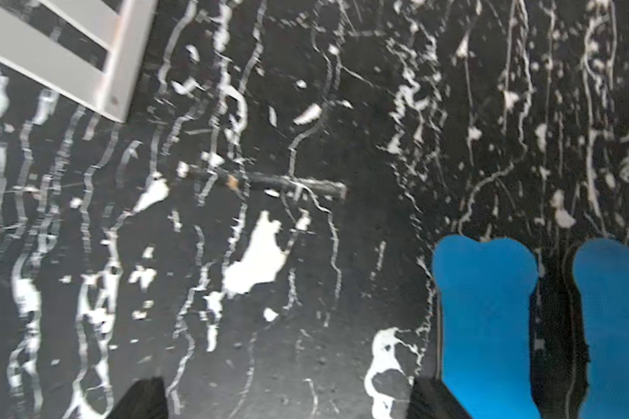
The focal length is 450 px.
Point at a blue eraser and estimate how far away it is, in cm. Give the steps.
Location: (484, 274)
Edge pixels: (442, 348), (529, 346)
Size in pixels = √((529 − 442)² + (348 − 346)²) = 87 px
True size ≈ 3.1 cm
Distance from the camera = focal length × true size / size in pixels = 450 × 3.1 / 87 = 16.0 cm
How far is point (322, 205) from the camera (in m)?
0.226
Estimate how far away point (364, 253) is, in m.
0.214
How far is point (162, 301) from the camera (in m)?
0.242
